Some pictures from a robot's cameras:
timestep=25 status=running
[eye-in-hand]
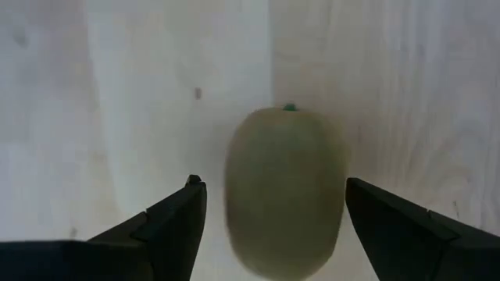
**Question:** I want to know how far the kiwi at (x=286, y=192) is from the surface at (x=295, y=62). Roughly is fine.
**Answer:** Close to 6 cm.

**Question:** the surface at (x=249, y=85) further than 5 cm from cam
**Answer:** yes

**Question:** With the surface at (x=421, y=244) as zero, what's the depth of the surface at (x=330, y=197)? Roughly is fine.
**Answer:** By about 4 cm.

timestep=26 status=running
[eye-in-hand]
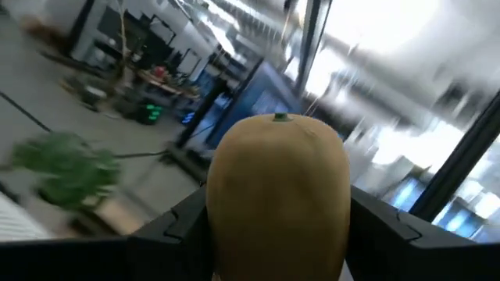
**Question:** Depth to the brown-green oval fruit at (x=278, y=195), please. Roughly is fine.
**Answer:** I'd say 7 cm.

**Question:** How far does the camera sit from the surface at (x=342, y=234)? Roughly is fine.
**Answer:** 7 cm or so.

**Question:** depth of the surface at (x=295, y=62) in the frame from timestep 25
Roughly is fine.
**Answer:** 11 cm or so.

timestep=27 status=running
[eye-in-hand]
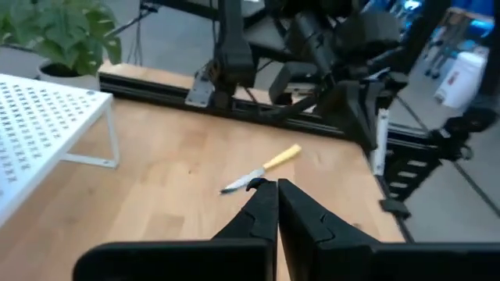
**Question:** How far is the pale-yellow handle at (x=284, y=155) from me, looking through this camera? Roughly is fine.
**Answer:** 53 cm or so.

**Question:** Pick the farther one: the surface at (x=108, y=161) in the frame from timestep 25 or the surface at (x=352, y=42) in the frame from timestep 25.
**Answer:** That's the surface at (x=108, y=161) in the frame from timestep 25.

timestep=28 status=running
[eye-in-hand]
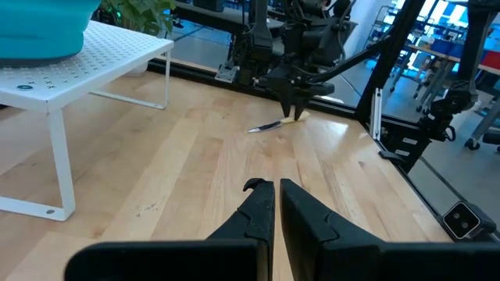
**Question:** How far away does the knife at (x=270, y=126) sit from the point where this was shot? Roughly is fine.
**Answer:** Roughly 57 cm.

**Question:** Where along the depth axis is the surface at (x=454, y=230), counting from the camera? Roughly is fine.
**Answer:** About 38 cm.

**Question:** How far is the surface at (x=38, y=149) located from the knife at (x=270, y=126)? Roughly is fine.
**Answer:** Estimated: 41 cm.

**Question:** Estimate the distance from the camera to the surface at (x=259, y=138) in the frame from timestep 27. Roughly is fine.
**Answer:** The surface at (x=259, y=138) in the frame from timestep 27 sits about 58 cm away.

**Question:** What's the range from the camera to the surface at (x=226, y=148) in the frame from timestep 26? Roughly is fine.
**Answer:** It's about 8 cm away.

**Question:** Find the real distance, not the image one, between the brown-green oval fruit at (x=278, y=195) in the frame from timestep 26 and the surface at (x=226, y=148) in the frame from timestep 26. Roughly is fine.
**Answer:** Looks like 2 cm.

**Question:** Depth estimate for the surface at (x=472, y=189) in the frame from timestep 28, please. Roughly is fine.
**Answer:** I'd say 245 cm.

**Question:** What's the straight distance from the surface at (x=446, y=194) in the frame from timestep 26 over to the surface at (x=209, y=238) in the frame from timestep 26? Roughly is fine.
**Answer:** Roughly 58 cm in a straight line.

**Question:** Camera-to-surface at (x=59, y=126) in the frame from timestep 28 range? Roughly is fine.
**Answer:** I'd say 21 cm.

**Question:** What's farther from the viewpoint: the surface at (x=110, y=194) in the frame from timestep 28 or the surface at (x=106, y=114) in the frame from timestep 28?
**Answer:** The surface at (x=106, y=114) in the frame from timestep 28 is further away.

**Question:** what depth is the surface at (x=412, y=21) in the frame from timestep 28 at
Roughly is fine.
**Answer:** It's 62 cm away.

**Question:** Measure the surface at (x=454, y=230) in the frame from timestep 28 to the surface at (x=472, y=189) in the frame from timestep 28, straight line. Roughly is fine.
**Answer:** About 281 cm.

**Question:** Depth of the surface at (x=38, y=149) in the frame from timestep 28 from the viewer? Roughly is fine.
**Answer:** Looks like 34 cm.

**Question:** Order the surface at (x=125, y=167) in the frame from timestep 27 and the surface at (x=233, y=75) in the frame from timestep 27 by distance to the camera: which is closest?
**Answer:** Going with the surface at (x=125, y=167) in the frame from timestep 27.

